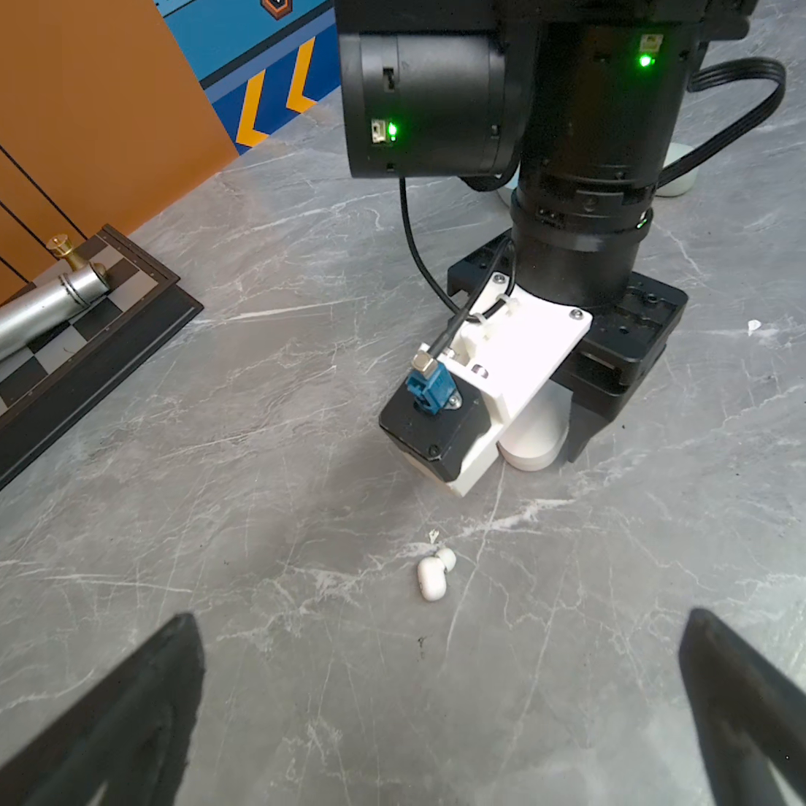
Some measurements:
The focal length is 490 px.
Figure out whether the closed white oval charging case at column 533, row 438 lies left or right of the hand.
Looks like right.
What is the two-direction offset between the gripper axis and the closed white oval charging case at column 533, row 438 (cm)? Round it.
Aligning the claw with the closed white oval charging case at column 533, row 438 in the tool frame takes 5 cm to the right and 9 cm down.
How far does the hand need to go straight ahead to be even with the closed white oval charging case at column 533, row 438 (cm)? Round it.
The closed white oval charging case at column 533, row 438 is 18 cm ahead.
